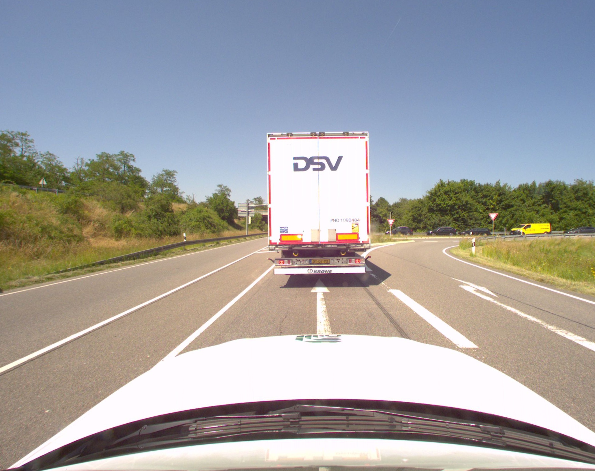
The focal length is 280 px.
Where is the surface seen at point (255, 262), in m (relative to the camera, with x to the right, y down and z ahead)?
(-1.89, 1.21, 13.24)

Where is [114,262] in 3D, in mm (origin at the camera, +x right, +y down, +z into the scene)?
(-8103, 1171, 13115)

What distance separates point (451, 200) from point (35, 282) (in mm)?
56624

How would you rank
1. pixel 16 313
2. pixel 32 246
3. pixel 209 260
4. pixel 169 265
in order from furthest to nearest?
pixel 32 246 → pixel 209 260 → pixel 169 265 → pixel 16 313

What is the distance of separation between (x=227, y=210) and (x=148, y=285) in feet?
217

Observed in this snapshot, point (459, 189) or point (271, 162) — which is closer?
point (271, 162)

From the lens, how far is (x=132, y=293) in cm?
722

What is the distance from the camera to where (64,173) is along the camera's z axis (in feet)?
151

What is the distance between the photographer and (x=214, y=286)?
790 cm

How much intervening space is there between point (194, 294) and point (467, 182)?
57790 millimetres

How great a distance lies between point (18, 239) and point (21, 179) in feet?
76.9

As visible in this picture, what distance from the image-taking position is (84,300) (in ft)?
21.9

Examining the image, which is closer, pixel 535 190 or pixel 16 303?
pixel 16 303

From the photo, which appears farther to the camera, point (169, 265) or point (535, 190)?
point (535, 190)

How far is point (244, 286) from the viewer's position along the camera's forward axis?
7.73 meters

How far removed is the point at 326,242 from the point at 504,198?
55.4m

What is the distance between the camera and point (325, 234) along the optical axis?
24.5 ft

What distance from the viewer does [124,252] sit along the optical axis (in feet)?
55.7

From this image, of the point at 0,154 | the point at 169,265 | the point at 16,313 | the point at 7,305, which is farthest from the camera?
the point at 0,154

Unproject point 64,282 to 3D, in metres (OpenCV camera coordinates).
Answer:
(-7.19, 1.42, 9.25)

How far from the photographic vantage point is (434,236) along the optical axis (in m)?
37.3

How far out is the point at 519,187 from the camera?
52783 millimetres

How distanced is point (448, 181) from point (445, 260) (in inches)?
1764
